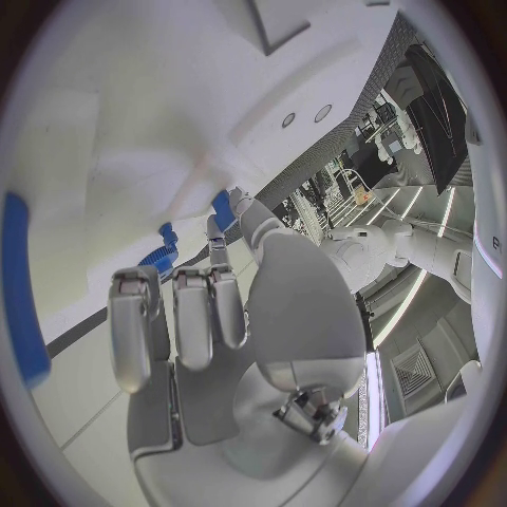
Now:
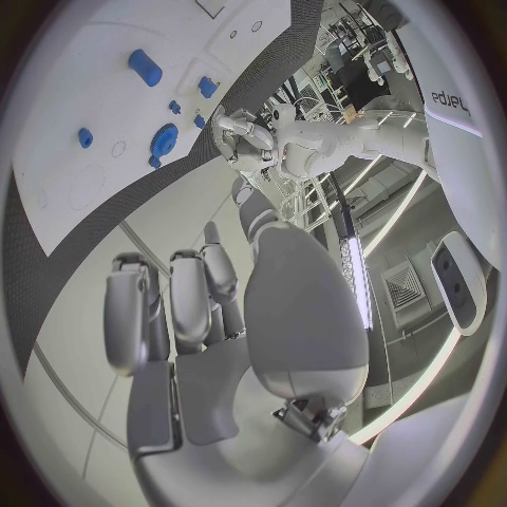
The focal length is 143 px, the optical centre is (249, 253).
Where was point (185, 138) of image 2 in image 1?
[191, 248]
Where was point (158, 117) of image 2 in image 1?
[142, 247]
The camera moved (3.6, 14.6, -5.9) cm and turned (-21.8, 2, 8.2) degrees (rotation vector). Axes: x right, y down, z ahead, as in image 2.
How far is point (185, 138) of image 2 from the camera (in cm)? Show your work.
Same point in image 1: (191, 248)
Lens distortion: too large to triangulate
Depth ≈ 29.6 cm
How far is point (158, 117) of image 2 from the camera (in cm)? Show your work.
Same point in image 1: (142, 247)
Lens distortion: too large to triangulate
Depth ≈ 16.5 cm
